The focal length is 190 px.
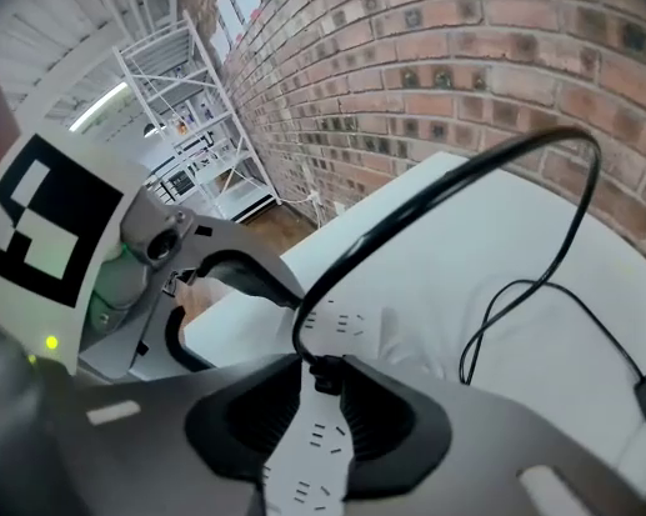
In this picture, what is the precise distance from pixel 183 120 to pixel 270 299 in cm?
189.3

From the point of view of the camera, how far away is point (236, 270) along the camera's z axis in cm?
13.4

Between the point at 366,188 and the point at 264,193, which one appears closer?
the point at 366,188

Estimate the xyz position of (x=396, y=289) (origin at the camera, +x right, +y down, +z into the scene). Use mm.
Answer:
(78, 33, 189)

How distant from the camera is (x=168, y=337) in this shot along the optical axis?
0.080m

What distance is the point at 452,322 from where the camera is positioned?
14.9cm

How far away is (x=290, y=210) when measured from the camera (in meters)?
1.857

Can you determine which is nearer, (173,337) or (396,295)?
(173,337)

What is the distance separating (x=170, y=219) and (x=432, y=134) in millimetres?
497

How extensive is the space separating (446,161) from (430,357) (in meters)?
0.377

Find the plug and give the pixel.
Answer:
(326, 374)

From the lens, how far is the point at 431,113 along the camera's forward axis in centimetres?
31.6

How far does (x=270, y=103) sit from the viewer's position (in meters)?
0.818

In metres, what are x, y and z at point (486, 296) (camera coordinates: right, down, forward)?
(0.164, 0.038, 0.152)

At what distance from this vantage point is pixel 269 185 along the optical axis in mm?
1824

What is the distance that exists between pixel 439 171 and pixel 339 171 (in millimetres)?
524

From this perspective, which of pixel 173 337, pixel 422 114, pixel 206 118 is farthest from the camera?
pixel 206 118

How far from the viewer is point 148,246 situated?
0.064 m
